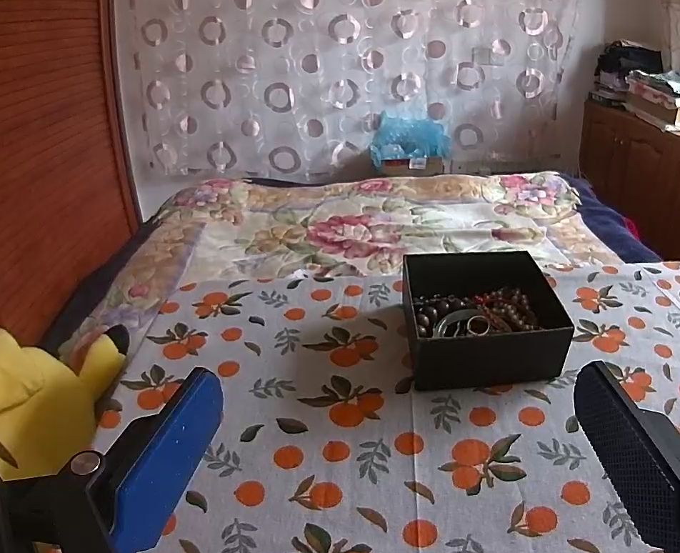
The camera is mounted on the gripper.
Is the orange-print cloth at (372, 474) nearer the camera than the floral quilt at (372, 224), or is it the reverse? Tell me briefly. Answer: The orange-print cloth.
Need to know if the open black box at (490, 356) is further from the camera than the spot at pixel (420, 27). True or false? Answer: false
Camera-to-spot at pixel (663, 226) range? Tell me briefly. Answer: 58.8 in, roughly.
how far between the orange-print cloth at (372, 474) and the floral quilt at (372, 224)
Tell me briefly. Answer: Roughly 41.6 in in a straight line.
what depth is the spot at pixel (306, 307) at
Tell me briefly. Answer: Depth: 18.1 in.
